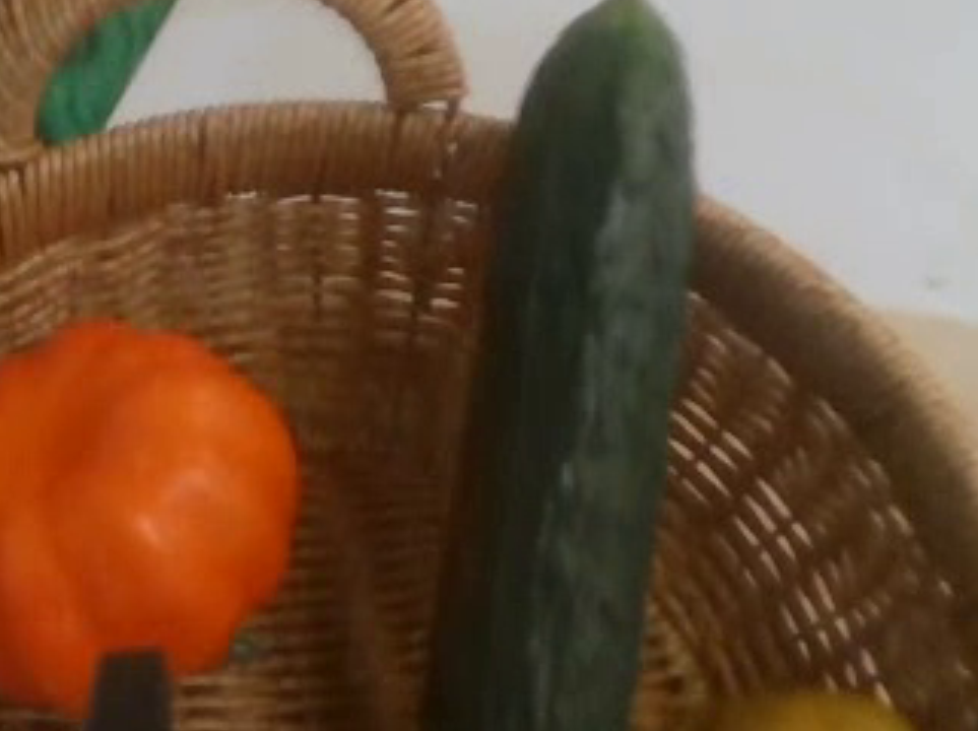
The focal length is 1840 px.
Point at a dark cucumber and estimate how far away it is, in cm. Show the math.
Pixel: (549, 537)
Opposite edges: (460, 477), (656, 504)
Span in the image = √((656 − 460)² + (504 − 477)²) = 198 px
Actual span ≈ 3.5 cm
Depth = focal length × actual span / span in the image = 1840 × 3.5 / 198 = 32.5 cm
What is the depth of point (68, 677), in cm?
33.6
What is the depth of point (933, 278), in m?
0.45
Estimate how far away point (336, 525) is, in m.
0.41
